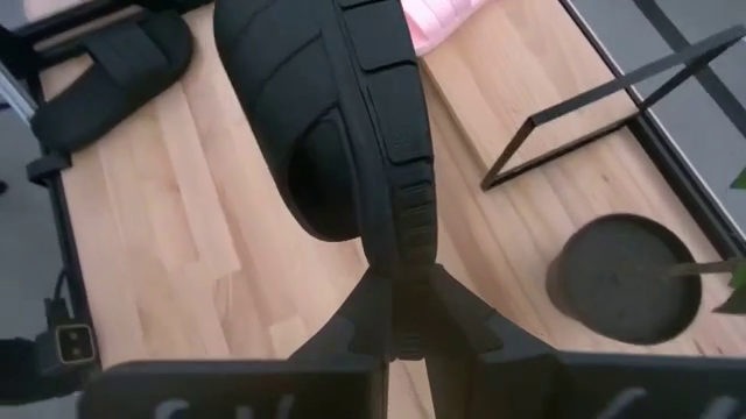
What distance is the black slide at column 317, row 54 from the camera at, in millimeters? About 90 millimeters from the camera.
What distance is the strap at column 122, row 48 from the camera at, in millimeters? About 508 millimeters from the camera.
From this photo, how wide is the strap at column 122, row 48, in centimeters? About 9.0 centimeters across.
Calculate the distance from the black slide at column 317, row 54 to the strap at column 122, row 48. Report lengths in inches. About 22.1 inches apart.
